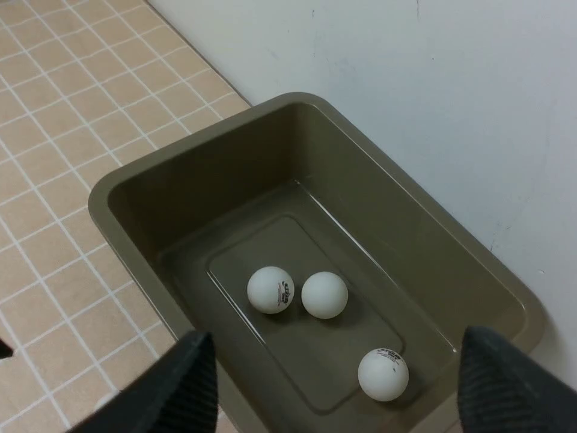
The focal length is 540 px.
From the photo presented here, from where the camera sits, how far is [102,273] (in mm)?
489

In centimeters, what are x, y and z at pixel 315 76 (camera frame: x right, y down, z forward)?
(2.6, -13.2, 51.8)

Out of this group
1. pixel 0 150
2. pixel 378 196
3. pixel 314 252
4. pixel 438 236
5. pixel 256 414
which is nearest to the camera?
pixel 256 414

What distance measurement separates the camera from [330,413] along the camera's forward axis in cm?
43.0

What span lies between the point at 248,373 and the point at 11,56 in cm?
46.8

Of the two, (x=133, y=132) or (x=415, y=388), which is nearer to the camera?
(x=415, y=388)

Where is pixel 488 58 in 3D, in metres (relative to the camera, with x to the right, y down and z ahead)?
(0.130, -0.102, 0.349)

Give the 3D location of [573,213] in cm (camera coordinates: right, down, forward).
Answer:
(18.7, -0.2, 34.8)

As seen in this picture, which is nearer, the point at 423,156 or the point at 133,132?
the point at 423,156

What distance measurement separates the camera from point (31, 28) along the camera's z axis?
68.4 centimetres

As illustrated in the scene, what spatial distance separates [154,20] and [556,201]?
56.1 cm

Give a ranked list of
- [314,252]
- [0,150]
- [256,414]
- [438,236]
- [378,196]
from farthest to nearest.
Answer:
1. [0,150]
2. [314,252]
3. [378,196]
4. [438,236]
5. [256,414]

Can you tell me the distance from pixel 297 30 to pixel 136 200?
0.213 meters

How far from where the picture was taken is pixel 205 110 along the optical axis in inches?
24.76

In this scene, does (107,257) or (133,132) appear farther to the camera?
(133,132)

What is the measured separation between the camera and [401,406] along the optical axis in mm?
437

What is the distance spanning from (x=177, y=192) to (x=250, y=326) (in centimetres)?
13.5

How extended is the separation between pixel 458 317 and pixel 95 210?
0.304 meters

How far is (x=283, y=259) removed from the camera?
51.4cm

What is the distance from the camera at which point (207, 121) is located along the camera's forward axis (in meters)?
0.618

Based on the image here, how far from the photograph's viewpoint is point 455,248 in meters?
0.431

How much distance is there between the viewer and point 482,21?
0.341m

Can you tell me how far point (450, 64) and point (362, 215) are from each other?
0.175 meters
